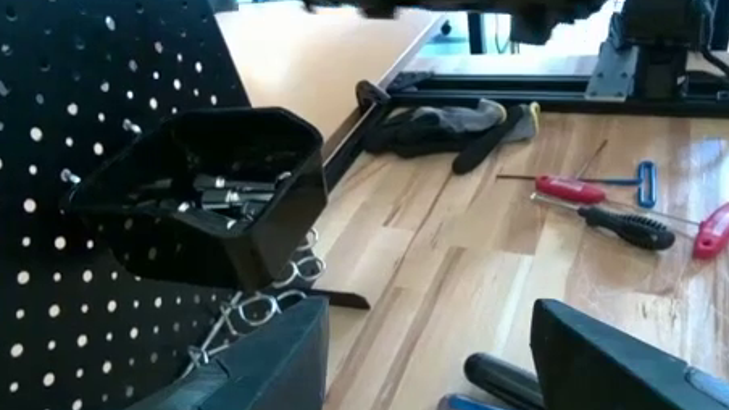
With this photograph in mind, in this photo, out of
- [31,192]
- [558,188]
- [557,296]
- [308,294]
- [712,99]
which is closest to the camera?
[31,192]

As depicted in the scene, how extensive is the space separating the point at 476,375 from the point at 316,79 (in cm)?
73.0

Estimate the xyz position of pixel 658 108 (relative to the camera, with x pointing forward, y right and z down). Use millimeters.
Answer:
(668, 378, -123)

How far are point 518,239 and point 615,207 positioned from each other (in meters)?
0.112

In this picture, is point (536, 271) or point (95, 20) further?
point (536, 271)

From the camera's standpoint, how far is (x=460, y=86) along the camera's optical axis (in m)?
0.825

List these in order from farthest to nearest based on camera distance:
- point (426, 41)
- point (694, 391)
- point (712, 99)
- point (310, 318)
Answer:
point (426, 41)
point (712, 99)
point (310, 318)
point (694, 391)

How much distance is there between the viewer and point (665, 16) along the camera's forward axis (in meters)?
0.592

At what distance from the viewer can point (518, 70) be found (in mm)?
825

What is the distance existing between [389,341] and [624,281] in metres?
0.225

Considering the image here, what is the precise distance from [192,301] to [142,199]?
10.1 cm

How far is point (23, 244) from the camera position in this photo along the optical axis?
25.8 centimetres

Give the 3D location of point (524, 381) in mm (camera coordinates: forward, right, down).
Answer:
(385, 121, 133)

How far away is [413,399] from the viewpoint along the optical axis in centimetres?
42.6

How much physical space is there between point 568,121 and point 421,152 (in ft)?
0.664

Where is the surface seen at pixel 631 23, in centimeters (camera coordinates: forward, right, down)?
(61.3, 31.2, -21.2)

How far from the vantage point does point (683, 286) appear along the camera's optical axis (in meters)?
0.455

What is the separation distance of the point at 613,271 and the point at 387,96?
453 mm

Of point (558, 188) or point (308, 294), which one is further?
point (558, 188)

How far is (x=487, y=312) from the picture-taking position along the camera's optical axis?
1.576ft

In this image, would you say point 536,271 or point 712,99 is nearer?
point 536,271

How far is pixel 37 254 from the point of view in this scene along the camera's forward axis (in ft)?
0.867

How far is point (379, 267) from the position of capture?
0.560 meters
